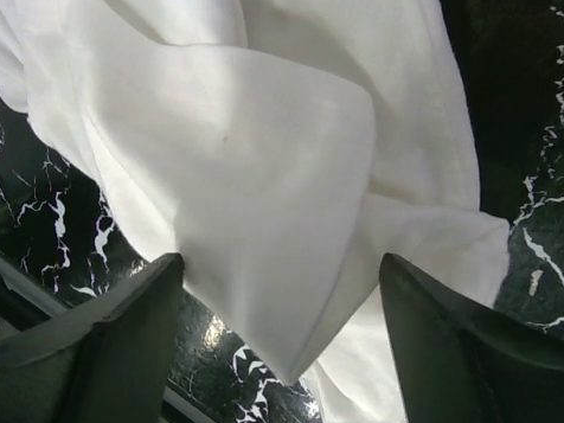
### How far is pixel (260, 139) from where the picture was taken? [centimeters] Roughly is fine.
14 cm.

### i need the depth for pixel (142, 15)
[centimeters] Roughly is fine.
16 cm.

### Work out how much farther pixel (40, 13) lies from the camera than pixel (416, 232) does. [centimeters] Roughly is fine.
4 cm.

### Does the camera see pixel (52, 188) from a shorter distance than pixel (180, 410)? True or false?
True.

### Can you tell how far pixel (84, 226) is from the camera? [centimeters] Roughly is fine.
28 cm.

